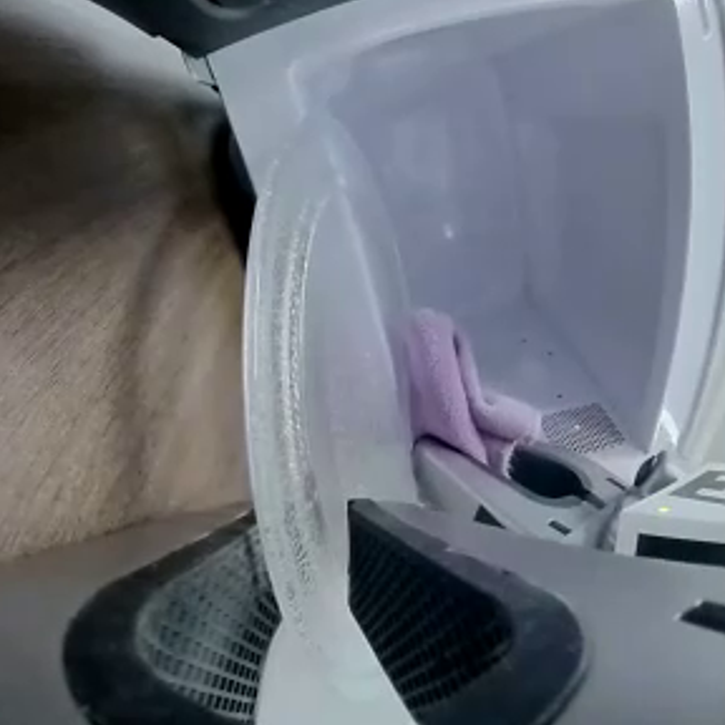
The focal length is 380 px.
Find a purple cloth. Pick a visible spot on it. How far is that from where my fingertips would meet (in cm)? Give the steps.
Where the fingertips would meet: pixel (342, 491), depth: about 11.0 cm
Purple cloth: pixel (479, 424), depth: about 19.3 cm
Forward = object depth - fingertip depth = 19.3 - 11.0 = 8.3 cm
Right of the fingertips: about 8.0 cm
Down from the fingertips: about 0.5 cm
Total distance = sqrt(forward^2 + right^2 + down^2) = sqrt(8.3^2 + 8.0^2 + 0.5^2) = 11.5 cm
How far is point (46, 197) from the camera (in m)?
0.078
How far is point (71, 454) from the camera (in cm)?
7.2
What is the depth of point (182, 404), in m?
0.117
